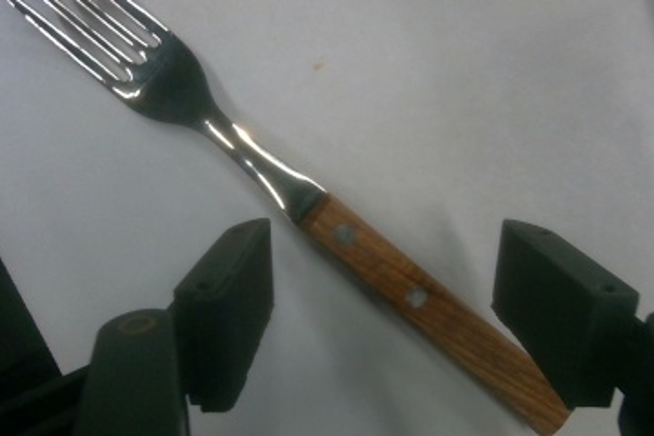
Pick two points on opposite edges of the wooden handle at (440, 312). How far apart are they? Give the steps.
True size ≈ 1.4 cm
Edge pixels: (424, 332), (455, 296)
Apparent size = √((455 − 424)² + (332 − 296)²) = 48 px
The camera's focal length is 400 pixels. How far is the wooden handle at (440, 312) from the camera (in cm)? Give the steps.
Distance = focal length × true size / apparent size = 400 × 1.4 / 48 = 11.7 cm
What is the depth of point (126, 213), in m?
0.118
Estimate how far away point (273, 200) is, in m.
0.121
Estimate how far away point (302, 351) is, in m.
0.124
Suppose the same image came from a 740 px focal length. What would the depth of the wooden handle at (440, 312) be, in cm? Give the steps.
Distance = focal length × true size / apparent size = 740 × 1.4 / 48 = 21.6 cm
